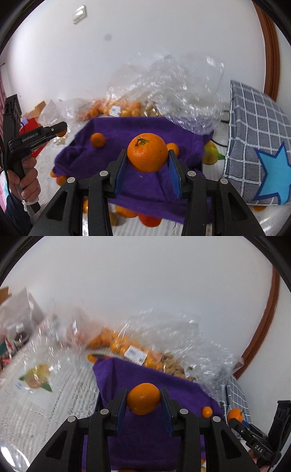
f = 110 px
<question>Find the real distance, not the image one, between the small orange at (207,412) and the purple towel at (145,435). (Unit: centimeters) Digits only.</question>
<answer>18</answer>
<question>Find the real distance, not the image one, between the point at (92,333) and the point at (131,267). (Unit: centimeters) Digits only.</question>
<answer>25</answer>
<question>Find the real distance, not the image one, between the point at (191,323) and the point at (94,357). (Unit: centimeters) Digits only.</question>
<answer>36</answer>
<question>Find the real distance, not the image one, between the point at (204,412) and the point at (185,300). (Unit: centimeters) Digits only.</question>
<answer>37</answer>
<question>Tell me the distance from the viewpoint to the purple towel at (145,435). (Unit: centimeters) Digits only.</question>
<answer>16</answer>
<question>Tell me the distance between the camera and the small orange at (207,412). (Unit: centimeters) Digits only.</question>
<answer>24</answer>
